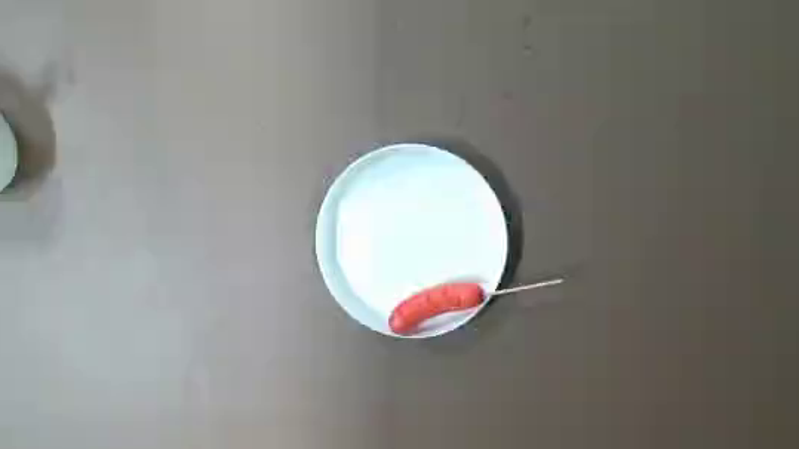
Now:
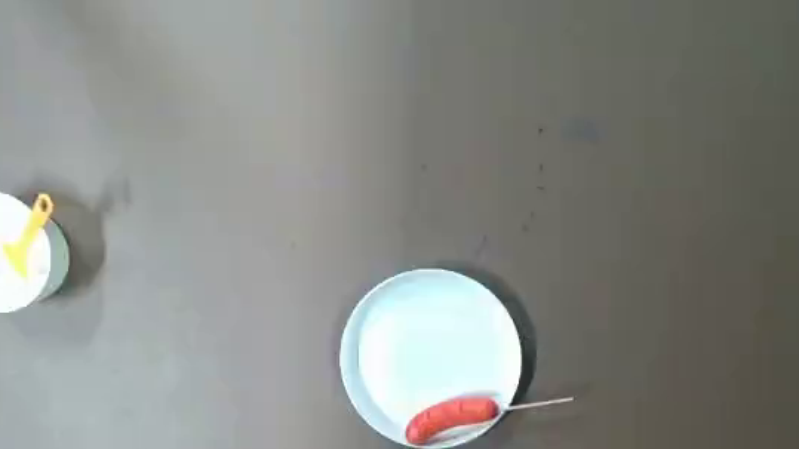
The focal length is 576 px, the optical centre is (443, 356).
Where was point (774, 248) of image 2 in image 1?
[780, 104]
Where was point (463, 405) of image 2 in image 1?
[447, 291]
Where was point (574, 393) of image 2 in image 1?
[564, 273]
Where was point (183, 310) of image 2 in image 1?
[146, 202]
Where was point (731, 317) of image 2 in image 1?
[730, 185]
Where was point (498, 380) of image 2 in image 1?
[483, 262]
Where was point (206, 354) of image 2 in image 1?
[177, 249]
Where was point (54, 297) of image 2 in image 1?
[5, 192]
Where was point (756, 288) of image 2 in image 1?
[759, 151]
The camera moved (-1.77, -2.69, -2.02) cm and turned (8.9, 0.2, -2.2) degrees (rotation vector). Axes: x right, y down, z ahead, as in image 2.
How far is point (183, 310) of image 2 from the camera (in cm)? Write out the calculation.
In image 1: (146, 202)
Lens distortion: small
Corrected for the turn = (146, 202) rotated by (-8.9, -0.2, 2.2) degrees = (157, 284)
Shift in x = 157 − 183 = -26 px
Pixels from centre = 157 − 443 = -286 px
Depth = (focal length × move right − pixels from centre × move ahead) / shift = (576 × (-1.77) − (-286) × (-2.02)) / (-26) = (-1019.52 − 577.72) / (-26) = -1597.24 / (-26) = 61.4 cm
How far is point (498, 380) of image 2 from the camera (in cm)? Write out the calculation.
In image 1: (483, 262)
Lens distortion: small
Corrected for the turn = (483, 262) rotated by (-8.9, -0.2, 2.2) degrees = (482, 354)
Shift in y = 354 − 380 = -26 px
Pixels from centre = 354 − 356 = -2 px
Depth = (focal length × move down − pixels from centre × move ahead) / shift = (576 × (-2.69) − (-2) × (-2.02)) / (-26) = (-1549.44 − 4.04) / (-26) = -1553.48 / (-26) = 59.7 cm
